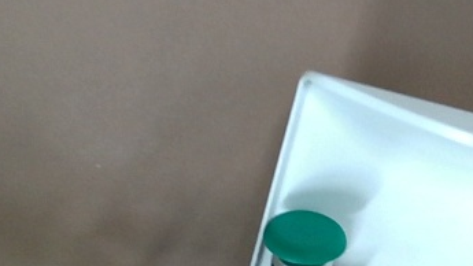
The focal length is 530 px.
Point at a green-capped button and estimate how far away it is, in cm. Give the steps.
Position in the image: (305, 237)
Endpoints: (263, 239), (346, 239)
Apparent size = 346 - 263 = 83 px
Actual size ≈ 3.7 cm
Depth = focal length × actual size / apparent size = 530 × 3.7 / 83 = 23.6 cm
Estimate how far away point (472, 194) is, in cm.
25.4
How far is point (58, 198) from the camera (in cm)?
35.6
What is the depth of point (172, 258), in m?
0.366
